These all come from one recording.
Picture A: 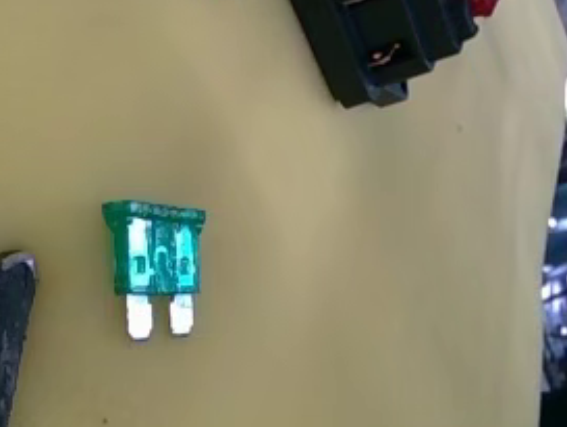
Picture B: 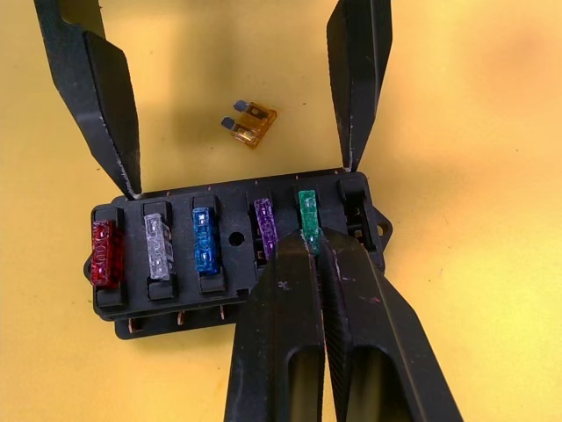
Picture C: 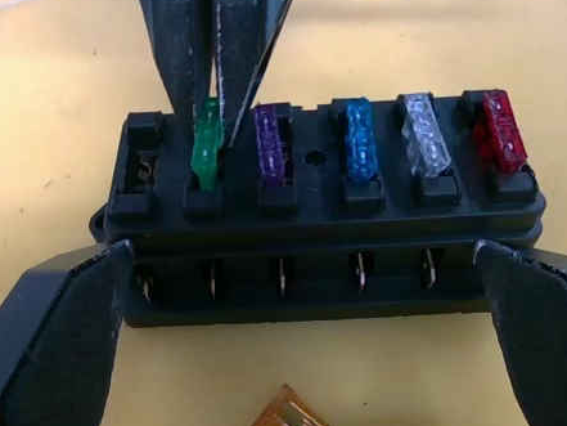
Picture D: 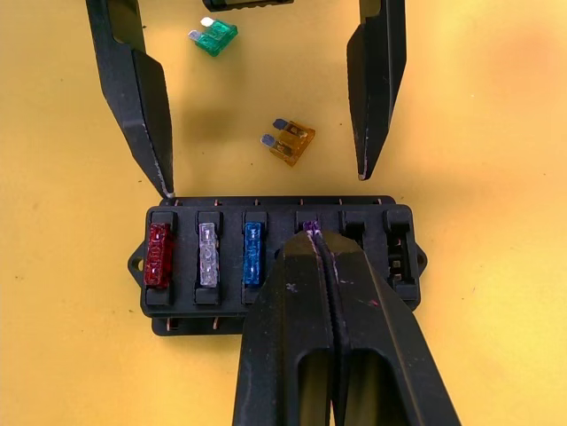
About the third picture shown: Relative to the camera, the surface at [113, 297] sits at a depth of 0.09 m.
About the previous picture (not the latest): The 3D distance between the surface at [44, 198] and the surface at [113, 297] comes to 0.07 m.
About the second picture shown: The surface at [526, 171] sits 0.14 m from the camera.
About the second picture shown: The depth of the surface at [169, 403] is 0.12 m.
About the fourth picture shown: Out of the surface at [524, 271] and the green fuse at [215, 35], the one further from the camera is the green fuse at [215, 35].
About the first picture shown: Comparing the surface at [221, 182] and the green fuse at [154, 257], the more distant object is the surface at [221, 182].
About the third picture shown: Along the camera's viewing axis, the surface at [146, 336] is 0.12 m out.
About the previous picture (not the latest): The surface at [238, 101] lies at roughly 0.10 m from the camera.
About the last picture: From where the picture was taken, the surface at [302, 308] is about 0.06 m away.
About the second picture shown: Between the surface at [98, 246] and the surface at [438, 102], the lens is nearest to the surface at [98, 246].
